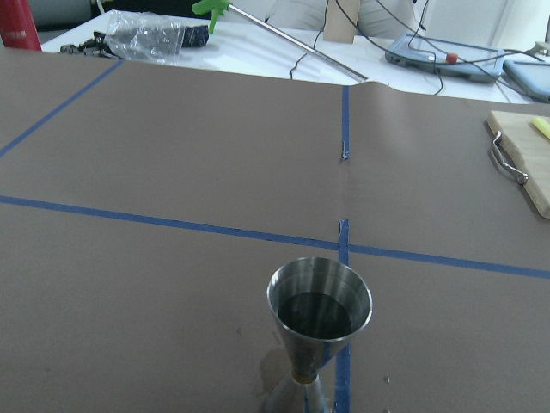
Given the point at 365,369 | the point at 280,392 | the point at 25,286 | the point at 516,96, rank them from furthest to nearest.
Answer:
the point at 516,96 > the point at 25,286 > the point at 365,369 > the point at 280,392

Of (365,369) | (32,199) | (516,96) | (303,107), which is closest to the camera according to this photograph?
(365,369)

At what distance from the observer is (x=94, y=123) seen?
57.5 centimetres

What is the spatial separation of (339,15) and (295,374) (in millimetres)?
1151

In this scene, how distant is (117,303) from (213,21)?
1066 millimetres

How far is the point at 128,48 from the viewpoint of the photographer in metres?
0.969

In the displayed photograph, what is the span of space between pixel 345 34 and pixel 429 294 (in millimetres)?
1030

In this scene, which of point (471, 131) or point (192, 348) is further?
point (471, 131)

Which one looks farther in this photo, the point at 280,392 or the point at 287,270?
the point at 280,392

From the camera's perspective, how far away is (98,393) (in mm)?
251

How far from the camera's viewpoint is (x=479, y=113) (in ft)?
2.183

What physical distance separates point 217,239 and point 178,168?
0.146 metres

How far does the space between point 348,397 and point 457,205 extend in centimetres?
27.0

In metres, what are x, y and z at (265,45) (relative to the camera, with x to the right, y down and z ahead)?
(-0.027, -0.464, 1.134)

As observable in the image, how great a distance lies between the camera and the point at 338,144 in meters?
0.549

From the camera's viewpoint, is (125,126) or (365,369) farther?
(125,126)

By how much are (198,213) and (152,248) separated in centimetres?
6.3

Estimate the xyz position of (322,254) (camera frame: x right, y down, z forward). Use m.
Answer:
(0.043, 0.042, 0.366)

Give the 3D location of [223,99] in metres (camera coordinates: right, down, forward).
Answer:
(-0.088, -0.183, 0.668)

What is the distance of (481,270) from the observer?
14.05 inches

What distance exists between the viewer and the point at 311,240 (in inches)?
15.02

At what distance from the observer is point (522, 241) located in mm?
392

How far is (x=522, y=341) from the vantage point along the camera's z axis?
0.972 feet
